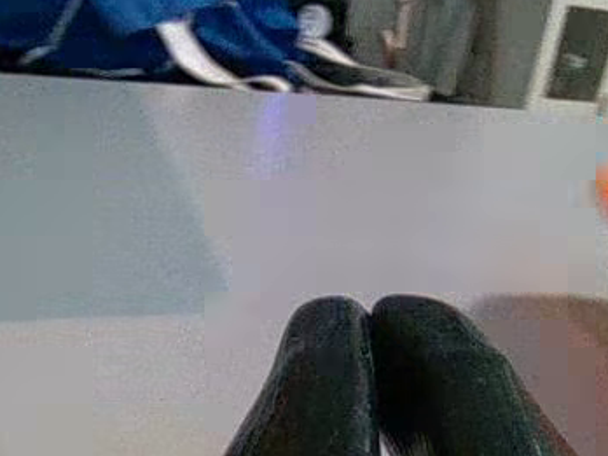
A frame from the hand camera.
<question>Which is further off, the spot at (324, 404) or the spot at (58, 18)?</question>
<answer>the spot at (58, 18)</answer>
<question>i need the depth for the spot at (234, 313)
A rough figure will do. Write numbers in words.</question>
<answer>twenty-eight centimetres</answer>
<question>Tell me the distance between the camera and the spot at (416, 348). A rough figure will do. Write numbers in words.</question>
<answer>eight centimetres</answer>
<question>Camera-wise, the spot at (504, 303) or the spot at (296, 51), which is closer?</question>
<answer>the spot at (504, 303)</answer>
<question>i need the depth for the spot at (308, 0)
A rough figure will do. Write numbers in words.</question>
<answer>ninety-four centimetres</answer>
